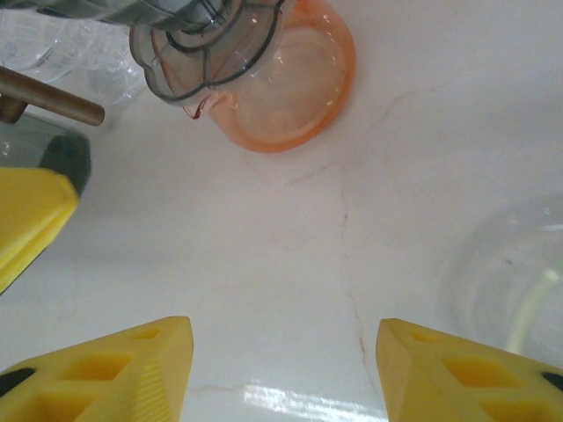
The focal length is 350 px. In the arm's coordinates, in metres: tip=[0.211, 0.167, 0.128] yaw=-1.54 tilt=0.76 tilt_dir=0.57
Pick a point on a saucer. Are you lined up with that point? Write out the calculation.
Saucer: at (295, 83)
Where the gripper would land, going straight down: (372, 301)
Gap right in the image ≈ -0.046 m
Gap up in the image ≈ 0.143 m
Image right, in the arm's axes = (cos(yaw), sin(yaw)) = (cos(-1.54), sin(-1.54)) = (0.031, -1.000)
Image up, in the arm's axes = (-sin(yaw), cos(yaw)) = (1.000, 0.031)
Move = gap right × image right + gap up × image up = -0.046 × (0.031, -1.000) + 0.143 × (1.000, 0.031) = (0.142, 0.050) m
Target = tip + move = (0.211, 0.167) + (0.142, 0.050) = (0.353, 0.217) m
Length of the move = √(0.142² + 0.050²) = 0.151 m
Lined up (within 0.02 m)? 0.151 ≥ 0.02, so no
